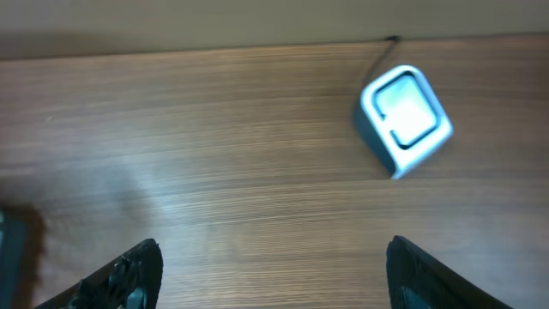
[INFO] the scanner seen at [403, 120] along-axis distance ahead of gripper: 25 cm
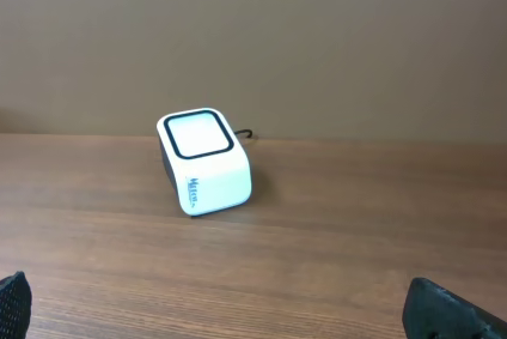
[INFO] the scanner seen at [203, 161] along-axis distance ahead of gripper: 33 cm
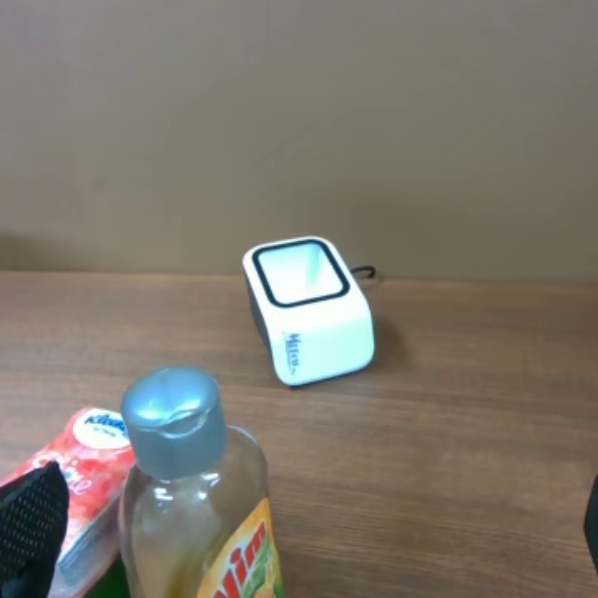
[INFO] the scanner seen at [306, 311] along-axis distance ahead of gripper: 33 cm
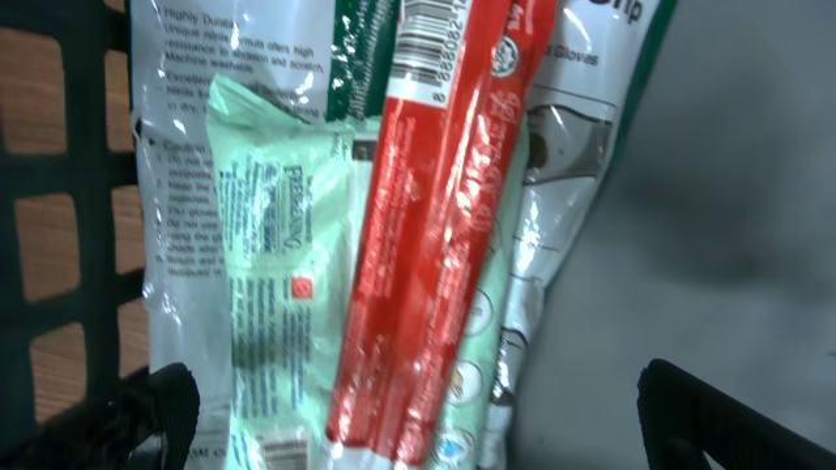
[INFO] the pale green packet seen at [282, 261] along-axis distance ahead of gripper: 2 cm
